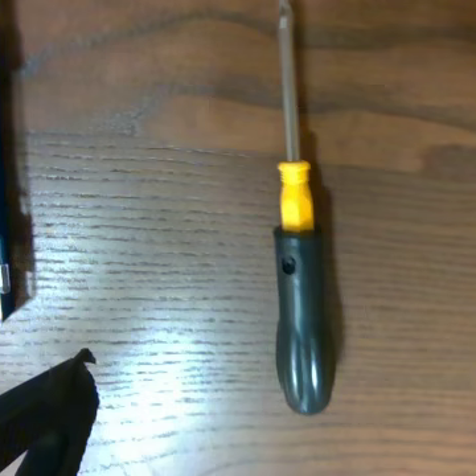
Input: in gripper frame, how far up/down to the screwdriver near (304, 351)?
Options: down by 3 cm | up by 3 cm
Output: down by 3 cm
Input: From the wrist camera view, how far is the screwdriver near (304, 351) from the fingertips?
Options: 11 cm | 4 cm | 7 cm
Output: 7 cm
